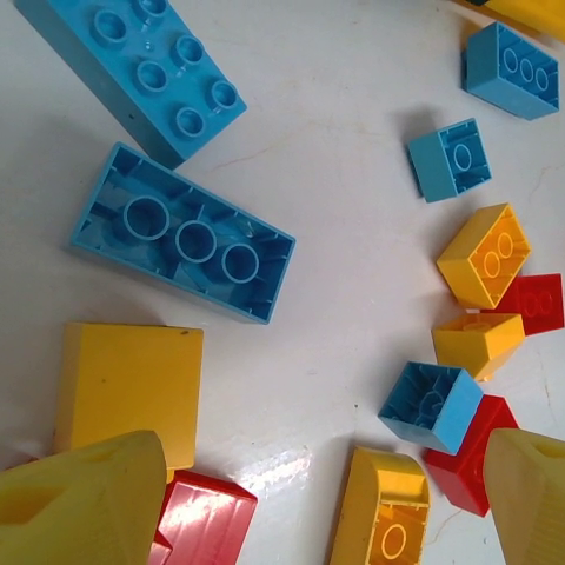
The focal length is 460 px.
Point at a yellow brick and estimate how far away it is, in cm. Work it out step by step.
Pixel: (380, 518)
Edges: (341, 504), (428, 519)
Span in the image = √((428 - 341)² + (519 - 504)²) = 88 px
Actual span ≈ 3.7 cm
Depth = focal length · actual span / span in the image = 460 · 3.7 / 88 = 19.3 cm
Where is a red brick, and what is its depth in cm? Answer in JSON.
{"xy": [204, 523], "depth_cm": 14.4}
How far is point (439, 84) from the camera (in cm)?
24.7
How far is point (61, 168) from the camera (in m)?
0.140
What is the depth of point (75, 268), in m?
0.141
